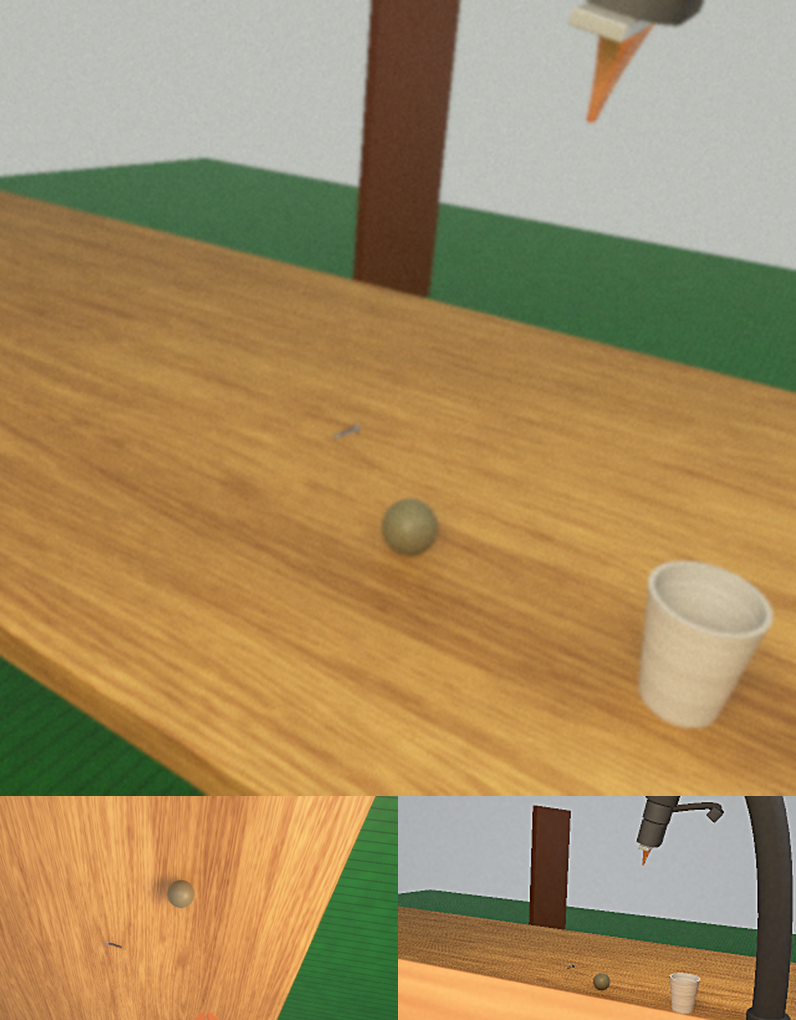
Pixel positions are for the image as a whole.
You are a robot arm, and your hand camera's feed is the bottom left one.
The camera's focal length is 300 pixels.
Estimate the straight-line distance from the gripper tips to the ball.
approximately 12.0 inches
